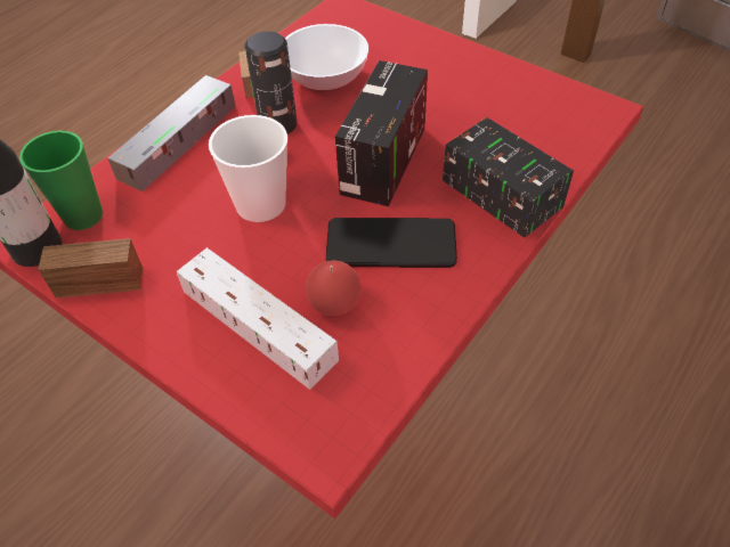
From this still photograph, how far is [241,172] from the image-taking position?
2.582 feet

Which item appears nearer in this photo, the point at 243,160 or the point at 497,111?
the point at 243,160

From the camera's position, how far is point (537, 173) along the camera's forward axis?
82.0cm

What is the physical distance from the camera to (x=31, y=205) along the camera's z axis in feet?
2.56

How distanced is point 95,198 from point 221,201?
0.493 feet

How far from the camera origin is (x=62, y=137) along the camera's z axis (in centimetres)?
82.3

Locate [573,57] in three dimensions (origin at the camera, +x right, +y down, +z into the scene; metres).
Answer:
(0.648, -0.673, 2.196)

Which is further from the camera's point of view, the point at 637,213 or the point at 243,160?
the point at 637,213

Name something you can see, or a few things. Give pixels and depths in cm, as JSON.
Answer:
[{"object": "phone", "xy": [392, 242], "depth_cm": 83.1}, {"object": "box", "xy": [259, 318], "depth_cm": 73.0}, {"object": "can", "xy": [272, 78], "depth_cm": 88.7}, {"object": "bowl", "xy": [326, 56], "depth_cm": 106.5}]

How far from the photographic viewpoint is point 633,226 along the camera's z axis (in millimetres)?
1763

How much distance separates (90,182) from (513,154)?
502mm

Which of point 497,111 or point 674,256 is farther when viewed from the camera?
point 674,256

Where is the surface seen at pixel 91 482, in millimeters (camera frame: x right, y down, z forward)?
(-535, 410, 1381)

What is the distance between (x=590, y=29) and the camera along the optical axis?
209.8cm

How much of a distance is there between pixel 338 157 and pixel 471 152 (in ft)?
0.53

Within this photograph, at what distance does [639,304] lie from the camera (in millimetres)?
1614

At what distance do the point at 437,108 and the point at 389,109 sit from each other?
172mm

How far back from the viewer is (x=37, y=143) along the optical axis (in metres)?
0.81
